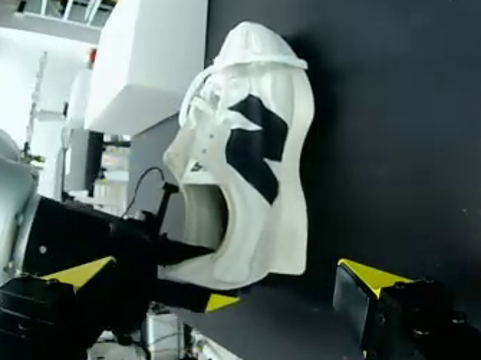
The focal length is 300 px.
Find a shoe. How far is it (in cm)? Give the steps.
Pixel: (234, 149)
Edge pixels: (165, 152), (299, 159)
Span in pixels = √((299 − 165)² + (159 − 152)²) = 134 px
Real span ≈ 12.6 cm
Depth = focal length × real span ÷ span in pixels = 300 × 12.6 ÷ 134 = 28.2 cm
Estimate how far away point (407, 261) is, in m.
0.216
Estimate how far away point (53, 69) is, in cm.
403.5
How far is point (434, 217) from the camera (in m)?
0.202
